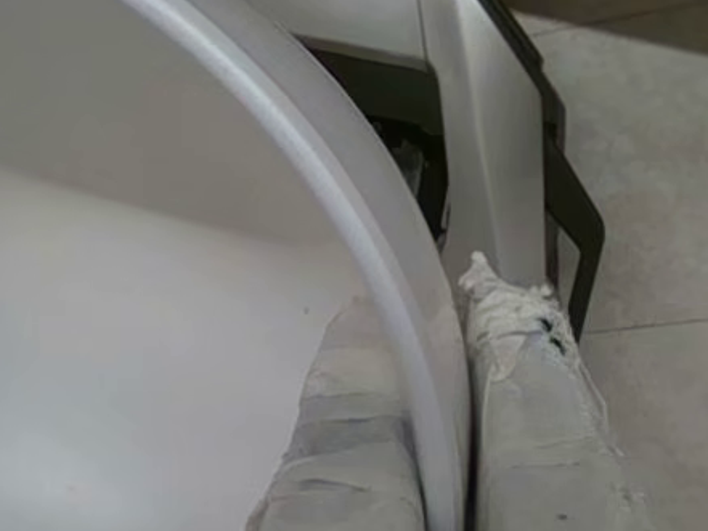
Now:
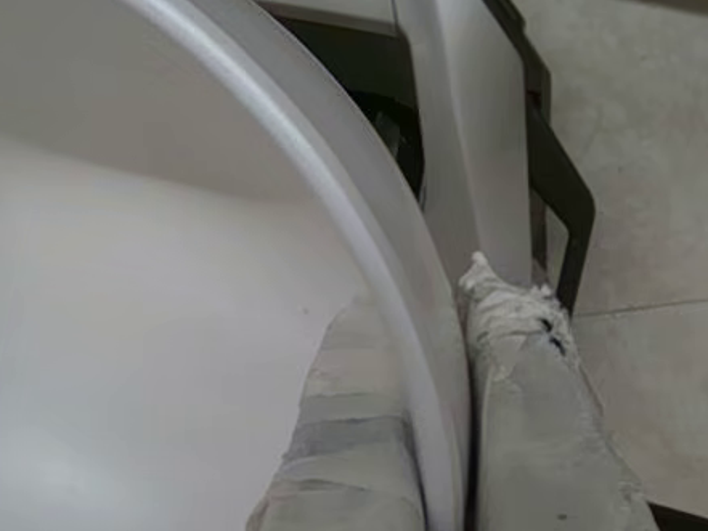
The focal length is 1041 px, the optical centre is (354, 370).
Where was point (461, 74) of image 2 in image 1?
[484, 107]
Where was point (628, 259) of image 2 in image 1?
[634, 280]
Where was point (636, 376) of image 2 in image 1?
[640, 390]
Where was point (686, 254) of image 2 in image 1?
[688, 276]
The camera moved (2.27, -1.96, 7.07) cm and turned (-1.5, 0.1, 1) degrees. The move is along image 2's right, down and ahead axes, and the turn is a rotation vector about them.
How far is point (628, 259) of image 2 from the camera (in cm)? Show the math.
Same point in image 1: (634, 280)
Lens distortion: small
Without the rotation = (634, 280) rotated by (1.5, -0.1, -1) degrees = (631, 248)
Disparity in y = 248 − 259 = -11 px
Pixels from centre = 248 − 370 = -122 px
Depth = (focal length × move down − pixels from centre × move ahead) / disparity = (1041 × (-1.96) − (-122) × 7.07) / (-11) = (-2040.36 − (-862.54)) / (-11) = -1177.82 / (-11) = 107.1 cm
